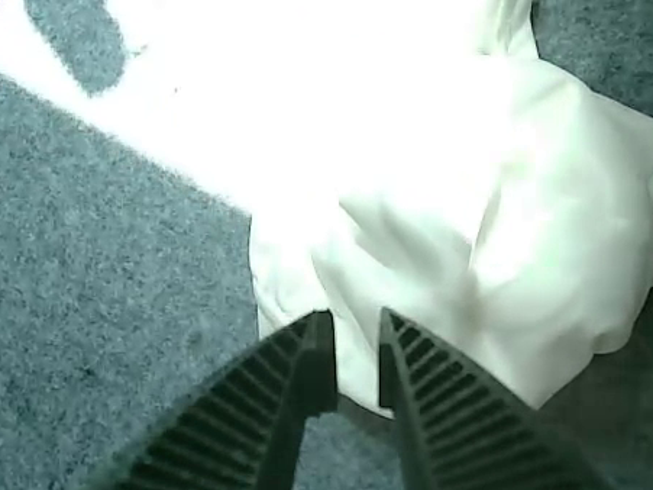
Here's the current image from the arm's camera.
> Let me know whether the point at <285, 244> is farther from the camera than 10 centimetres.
Yes.
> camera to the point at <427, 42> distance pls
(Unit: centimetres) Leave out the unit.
25.9
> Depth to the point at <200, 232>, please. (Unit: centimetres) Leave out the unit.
32.1
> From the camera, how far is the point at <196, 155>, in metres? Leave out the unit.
0.326
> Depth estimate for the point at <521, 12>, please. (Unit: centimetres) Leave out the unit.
27.0
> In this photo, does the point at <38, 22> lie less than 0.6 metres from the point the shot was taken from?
Yes.
